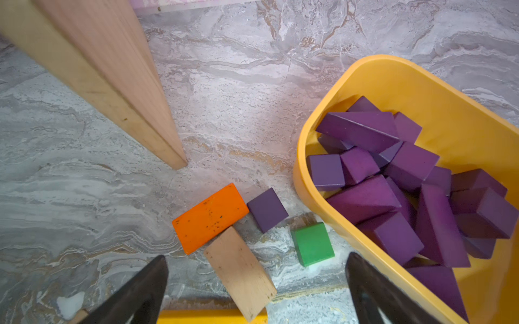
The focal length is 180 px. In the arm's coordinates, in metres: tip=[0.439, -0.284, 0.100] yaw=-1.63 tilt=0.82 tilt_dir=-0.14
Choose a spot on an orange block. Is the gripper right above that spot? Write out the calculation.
Orange block: at (209, 217)
Spot straight below the gripper: (251, 250)
Error right in the image ≈ -0.036 m
Error up in the image ≈ 0.024 m
Image right, in the arm's axes = (cos(yaw), sin(yaw)) = (cos(-1.63), sin(-1.63)) = (-0.059, -0.998)
Image up, in the arm's axes = (-sin(yaw), cos(yaw)) = (0.998, -0.059)
Move = error right · image right + error up · image up = -0.036 · (-0.059, -0.998) + 0.024 · (0.998, -0.059) = (0.026, 0.035) m
Goal = tip + move = (0.439, -0.284) + (0.026, 0.035) = (0.465, -0.249) m
Distance to move = √(0.026² + 0.035²) = 0.044 m
Lined up (within 0.02 m)? 0.044 ≥ 0.02, so no
